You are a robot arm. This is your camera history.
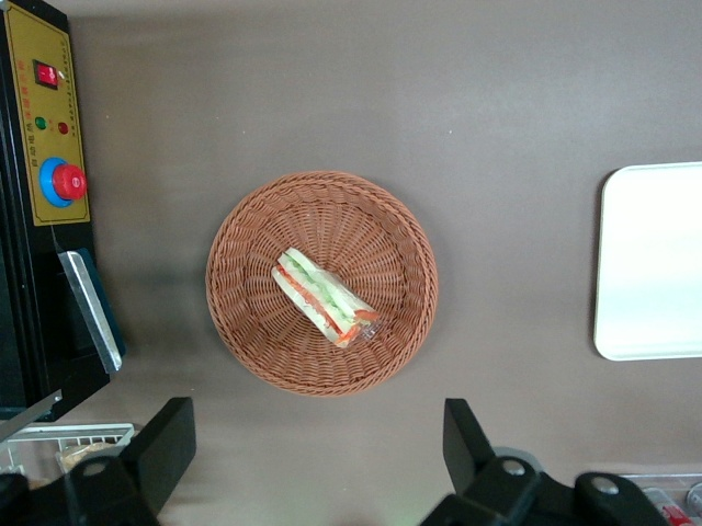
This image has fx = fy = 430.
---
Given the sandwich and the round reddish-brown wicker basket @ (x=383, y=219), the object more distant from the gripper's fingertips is the round reddish-brown wicker basket.
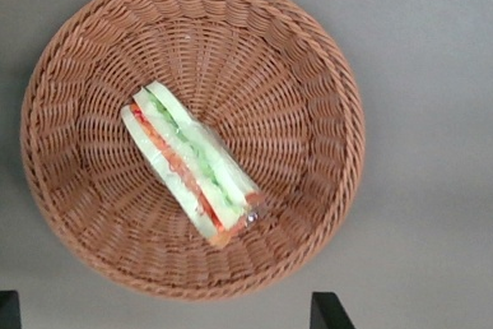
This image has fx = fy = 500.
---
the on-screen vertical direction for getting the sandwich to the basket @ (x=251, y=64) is up
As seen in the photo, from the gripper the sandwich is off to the right.
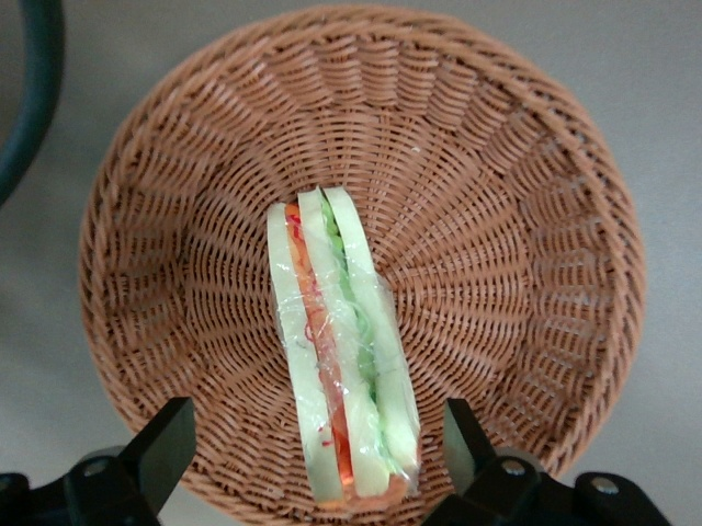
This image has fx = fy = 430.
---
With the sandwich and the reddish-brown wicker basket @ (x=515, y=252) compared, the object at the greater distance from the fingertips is the reddish-brown wicker basket.
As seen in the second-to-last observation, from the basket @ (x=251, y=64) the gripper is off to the left.
